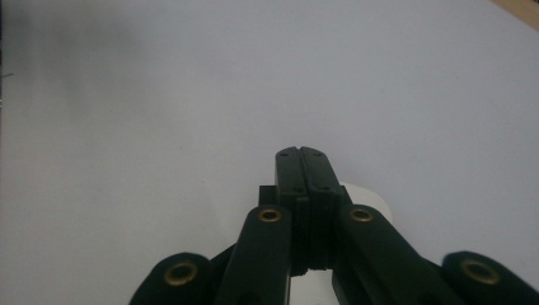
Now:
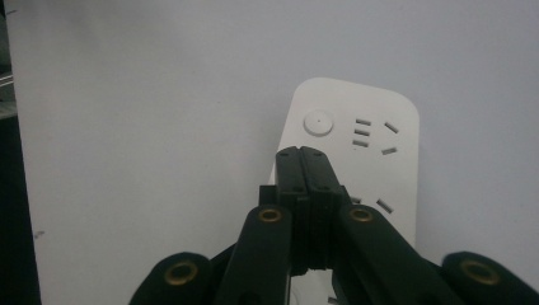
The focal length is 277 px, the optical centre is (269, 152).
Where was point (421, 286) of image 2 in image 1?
on the gripper
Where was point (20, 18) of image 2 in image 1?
[15, 81]
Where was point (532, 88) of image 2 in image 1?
[501, 177]
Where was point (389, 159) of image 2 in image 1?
hidden
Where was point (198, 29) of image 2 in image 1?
[188, 101]
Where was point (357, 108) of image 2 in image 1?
hidden
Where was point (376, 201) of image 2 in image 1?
out of view
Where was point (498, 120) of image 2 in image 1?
[471, 210]
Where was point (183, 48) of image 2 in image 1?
[171, 121]
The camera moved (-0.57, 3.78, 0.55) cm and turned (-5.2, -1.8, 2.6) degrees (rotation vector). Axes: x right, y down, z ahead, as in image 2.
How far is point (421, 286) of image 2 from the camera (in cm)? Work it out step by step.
Same point in image 1: it moves with the camera, so can't triangulate
Depth by eye ≈ 4.8 cm
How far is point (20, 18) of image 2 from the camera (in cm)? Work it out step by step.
Same point in image 1: (15, 81)
Lens distortion: small
Without the rotation = (15, 81) rotated by (5.2, 1.8, -2.6) degrees = (21, 67)
Shift in y = 67 − 18 = 49 px
Pixels from centre = 67 − 152 = -85 px
Depth = (focal length × move down − pixels from centre × move ahead) / shift = (277 × 3.78 − (-85) × 0.55) / 49 = (1047.06 − (-46.75)) / 49 = 1093.81 / 49 = 22.3 cm
